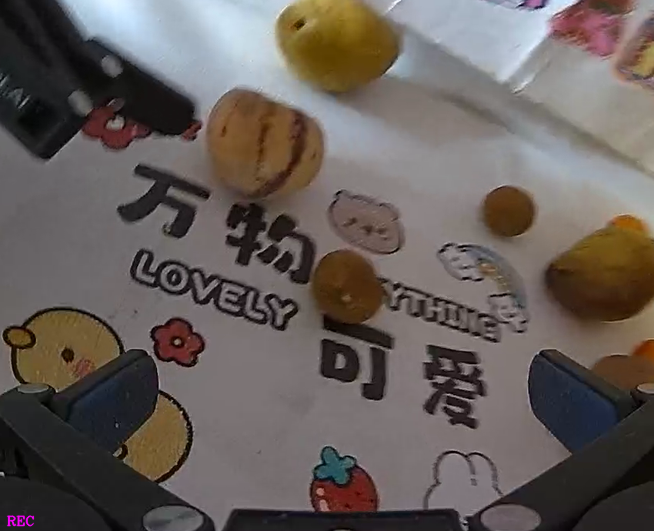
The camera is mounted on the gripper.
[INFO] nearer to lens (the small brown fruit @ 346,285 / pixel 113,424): pixel 113,424
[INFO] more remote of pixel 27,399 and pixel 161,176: pixel 161,176
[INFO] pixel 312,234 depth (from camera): 25.2 cm
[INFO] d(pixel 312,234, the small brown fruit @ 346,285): 4.1 cm
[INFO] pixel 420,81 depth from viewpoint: 35.0 cm
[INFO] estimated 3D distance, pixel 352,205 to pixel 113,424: 18.6 cm
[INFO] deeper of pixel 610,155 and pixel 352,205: pixel 610,155
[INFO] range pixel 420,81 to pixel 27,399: 32.0 cm
